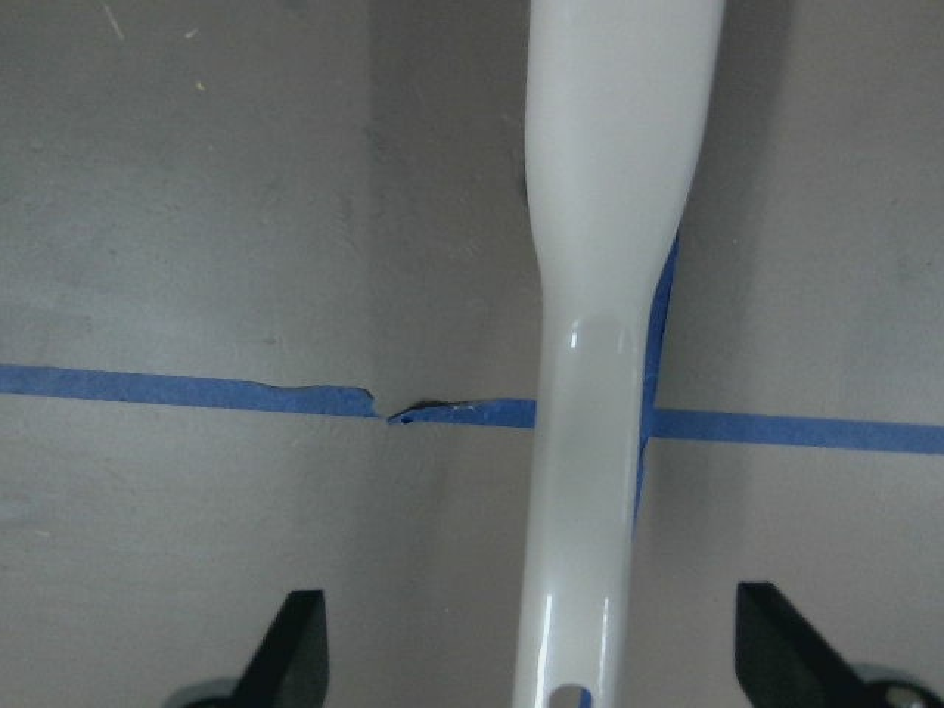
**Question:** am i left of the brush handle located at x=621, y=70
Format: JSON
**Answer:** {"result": true}

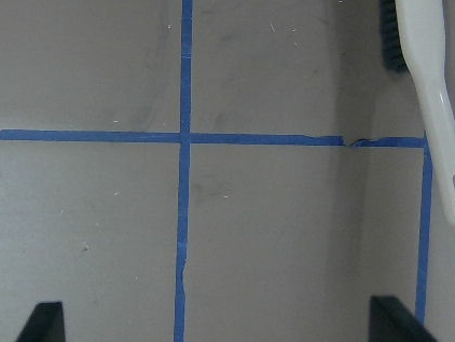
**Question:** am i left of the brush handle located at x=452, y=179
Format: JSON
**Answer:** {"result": true}

